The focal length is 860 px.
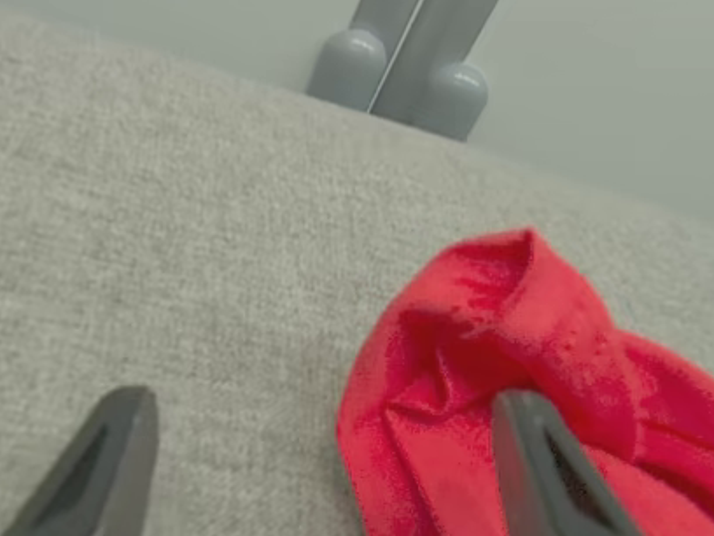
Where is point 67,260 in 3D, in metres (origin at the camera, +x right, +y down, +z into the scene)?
(-0.048, -0.001, 0.140)

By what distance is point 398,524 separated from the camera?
122 mm

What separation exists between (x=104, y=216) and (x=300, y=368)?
0.045 m

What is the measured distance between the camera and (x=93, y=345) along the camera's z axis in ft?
0.419

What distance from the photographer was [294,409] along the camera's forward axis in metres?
0.134

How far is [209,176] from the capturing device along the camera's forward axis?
172mm

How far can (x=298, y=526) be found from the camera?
11.8 cm

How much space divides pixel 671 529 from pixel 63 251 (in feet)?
0.354

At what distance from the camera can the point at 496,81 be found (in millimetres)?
538

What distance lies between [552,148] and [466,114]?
0.067 metres

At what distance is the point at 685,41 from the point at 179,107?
0.413 m

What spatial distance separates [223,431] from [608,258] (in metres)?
0.127

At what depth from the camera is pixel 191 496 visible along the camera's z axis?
115 millimetres

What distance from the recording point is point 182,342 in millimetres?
135

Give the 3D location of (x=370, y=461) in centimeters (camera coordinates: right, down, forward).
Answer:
(0.2, 2.9, 12.7)

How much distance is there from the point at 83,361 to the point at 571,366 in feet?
0.236

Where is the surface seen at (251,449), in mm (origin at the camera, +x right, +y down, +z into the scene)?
(-16, 27, 125)

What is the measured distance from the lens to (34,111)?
0.547 ft
